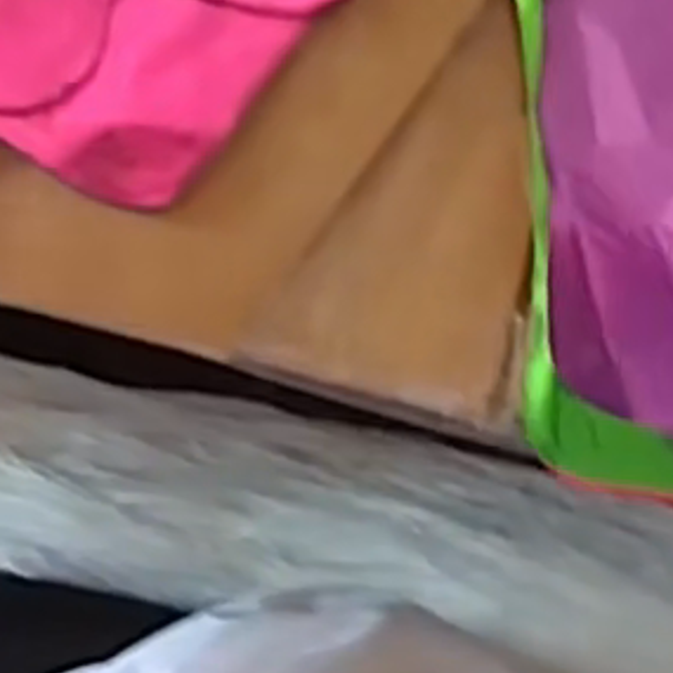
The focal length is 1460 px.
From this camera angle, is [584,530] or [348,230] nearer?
[348,230]

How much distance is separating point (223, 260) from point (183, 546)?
0.667 feet

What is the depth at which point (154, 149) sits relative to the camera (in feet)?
1.13

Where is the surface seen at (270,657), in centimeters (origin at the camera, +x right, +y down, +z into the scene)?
(-2.1, 10.1, 46.3)

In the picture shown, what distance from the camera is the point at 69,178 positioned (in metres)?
0.34

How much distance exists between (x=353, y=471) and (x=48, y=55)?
292mm

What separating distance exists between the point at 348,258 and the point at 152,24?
0.07 m

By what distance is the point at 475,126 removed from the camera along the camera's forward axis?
365 mm

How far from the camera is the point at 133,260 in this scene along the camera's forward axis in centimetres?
34.7

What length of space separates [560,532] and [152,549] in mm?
160

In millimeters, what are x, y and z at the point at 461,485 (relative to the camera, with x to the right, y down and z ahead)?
(51, 60, 598)

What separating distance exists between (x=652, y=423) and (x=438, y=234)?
0.230ft

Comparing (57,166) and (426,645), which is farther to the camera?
(426,645)

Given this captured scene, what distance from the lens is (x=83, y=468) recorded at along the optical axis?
0.52 meters

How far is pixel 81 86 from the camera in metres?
0.34

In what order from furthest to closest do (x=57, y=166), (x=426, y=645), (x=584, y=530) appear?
1. (x=584, y=530)
2. (x=426, y=645)
3. (x=57, y=166)

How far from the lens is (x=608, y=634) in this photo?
54.7cm

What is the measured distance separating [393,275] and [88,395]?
22.1 cm

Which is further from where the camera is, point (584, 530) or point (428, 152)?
point (584, 530)

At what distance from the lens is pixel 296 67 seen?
14.00 inches

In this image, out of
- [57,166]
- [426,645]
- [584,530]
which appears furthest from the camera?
[584,530]

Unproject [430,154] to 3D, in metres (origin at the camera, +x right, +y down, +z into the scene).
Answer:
(0.023, -0.045, 0.364)

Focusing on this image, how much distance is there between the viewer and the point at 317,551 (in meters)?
0.56
